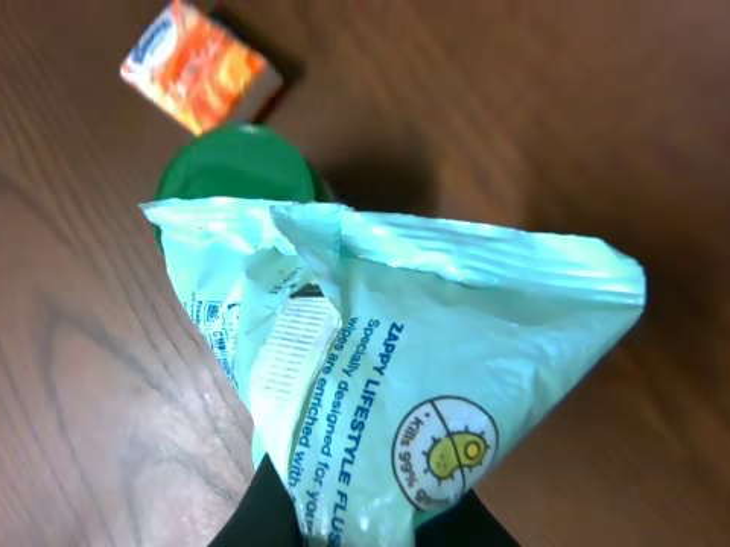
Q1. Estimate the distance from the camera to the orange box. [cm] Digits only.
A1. 25.1

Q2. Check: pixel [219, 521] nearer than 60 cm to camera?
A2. Yes

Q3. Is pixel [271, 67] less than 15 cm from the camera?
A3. No

